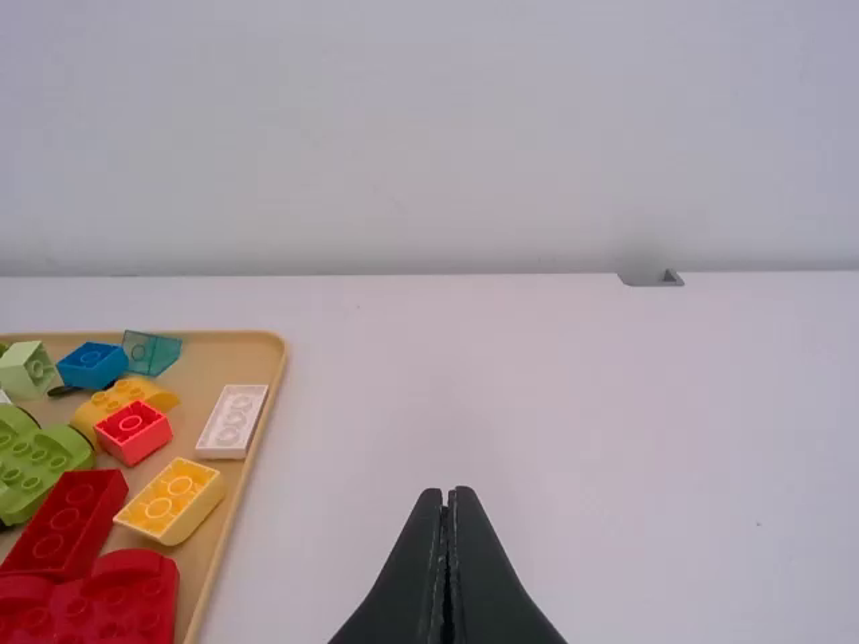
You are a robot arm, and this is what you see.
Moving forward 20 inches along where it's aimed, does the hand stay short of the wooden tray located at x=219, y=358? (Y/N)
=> N
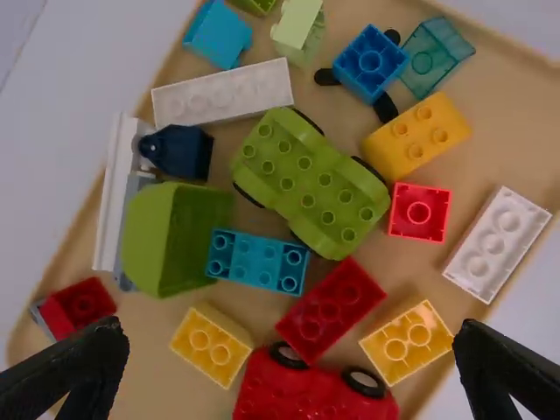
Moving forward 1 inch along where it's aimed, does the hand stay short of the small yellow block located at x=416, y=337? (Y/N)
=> Y
